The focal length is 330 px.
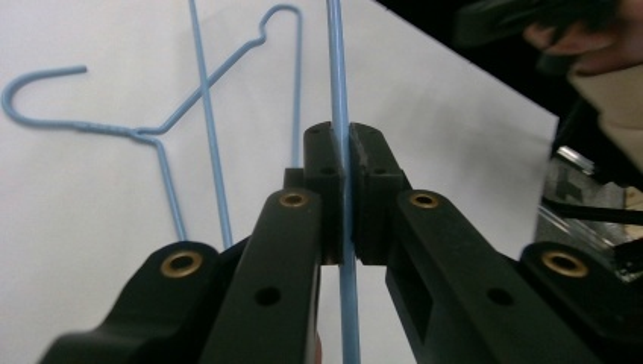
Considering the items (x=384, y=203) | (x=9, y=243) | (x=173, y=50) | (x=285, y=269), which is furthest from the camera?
(x=173, y=50)

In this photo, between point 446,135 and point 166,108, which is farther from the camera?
point 446,135

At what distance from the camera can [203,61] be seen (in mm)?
284

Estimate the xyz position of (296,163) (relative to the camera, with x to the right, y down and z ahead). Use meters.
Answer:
(-0.020, -0.015, 0.259)

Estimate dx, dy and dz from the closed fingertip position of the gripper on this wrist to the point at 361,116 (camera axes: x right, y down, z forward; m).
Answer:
(0.033, -0.057, 0.200)

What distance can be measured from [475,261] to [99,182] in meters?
0.23

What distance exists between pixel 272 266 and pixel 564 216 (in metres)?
1.48

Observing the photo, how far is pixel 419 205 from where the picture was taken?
0.258 ft

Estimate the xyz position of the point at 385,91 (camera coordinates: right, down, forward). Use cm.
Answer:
(6.5, -9.2, 33.4)

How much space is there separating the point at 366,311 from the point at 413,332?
15.3 centimetres

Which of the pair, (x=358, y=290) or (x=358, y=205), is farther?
(x=358, y=290)

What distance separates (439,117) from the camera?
33.8 cm

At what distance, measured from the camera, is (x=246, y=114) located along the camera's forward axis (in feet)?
0.88

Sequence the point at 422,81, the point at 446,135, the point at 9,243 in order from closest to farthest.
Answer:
the point at 9,243 < the point at 446,135 < the point at 422,81

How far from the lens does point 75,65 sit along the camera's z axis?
244mm

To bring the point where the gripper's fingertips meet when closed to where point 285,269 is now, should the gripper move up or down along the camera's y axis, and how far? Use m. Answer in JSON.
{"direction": "down", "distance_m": 0.020}

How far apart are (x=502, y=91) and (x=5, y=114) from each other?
18.17 inches

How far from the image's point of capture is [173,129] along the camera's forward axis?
24.3cm

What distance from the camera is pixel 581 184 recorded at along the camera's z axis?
4.574 ft

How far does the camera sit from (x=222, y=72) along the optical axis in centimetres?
28.3

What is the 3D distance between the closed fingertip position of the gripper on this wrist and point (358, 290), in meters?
0.14

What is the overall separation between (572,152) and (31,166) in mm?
1713

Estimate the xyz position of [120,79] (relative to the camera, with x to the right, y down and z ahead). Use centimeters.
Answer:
(-15.4, -7.9, 25.1)

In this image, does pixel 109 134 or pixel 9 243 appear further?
pixel 109 134

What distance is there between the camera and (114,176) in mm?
213

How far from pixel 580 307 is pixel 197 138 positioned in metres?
0.24

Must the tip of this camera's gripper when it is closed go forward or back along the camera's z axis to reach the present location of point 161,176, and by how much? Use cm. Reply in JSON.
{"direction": "forward", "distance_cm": 11.5}
